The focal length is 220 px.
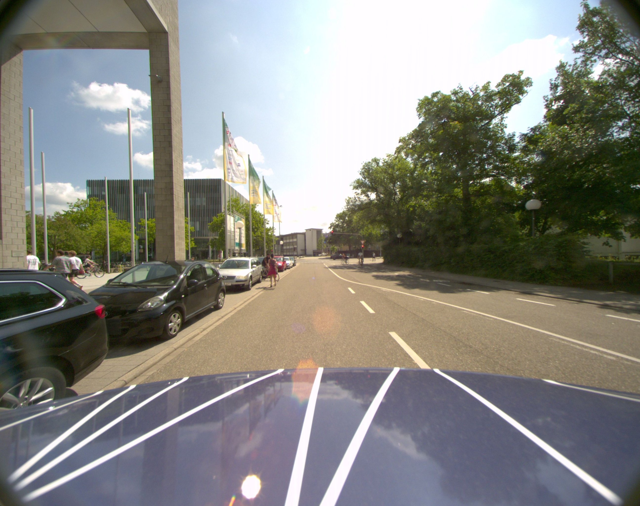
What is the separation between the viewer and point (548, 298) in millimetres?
7673

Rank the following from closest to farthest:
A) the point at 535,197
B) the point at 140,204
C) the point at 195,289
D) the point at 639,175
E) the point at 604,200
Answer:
the point at 195,289 < the point at 639,175 < the point at 604,200 < the point at 535,197 < the point at 140,204

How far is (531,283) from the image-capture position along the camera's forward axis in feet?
33.9

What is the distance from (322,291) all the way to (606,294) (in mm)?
10396

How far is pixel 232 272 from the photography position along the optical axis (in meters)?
10.0

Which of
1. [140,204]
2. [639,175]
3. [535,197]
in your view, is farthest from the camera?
[140,204]

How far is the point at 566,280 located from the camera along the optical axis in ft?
29.9

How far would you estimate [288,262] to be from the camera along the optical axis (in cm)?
2605

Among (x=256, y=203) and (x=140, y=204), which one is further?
(x=140, y=204)

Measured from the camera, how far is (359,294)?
30.2 ft

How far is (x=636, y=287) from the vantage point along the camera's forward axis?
8.92 m

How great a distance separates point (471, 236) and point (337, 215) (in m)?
61.1

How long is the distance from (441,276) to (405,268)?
8.00 metres

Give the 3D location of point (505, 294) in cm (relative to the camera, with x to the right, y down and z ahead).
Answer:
(732, 153, 893)

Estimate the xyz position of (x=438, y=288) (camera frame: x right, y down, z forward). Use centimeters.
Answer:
(549, 154, 1052)

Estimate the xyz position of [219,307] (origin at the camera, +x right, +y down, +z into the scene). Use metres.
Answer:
(-2.96, 1.50, 6.54)

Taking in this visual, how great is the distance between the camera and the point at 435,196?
21293 millimetres

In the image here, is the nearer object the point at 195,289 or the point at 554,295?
the point at 195,289

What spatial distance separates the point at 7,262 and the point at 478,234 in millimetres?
22828

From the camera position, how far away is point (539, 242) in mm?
10030

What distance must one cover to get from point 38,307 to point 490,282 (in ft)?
48.9

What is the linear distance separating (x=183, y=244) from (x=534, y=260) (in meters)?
14.7

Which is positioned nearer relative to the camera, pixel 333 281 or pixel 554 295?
pixel 554 295
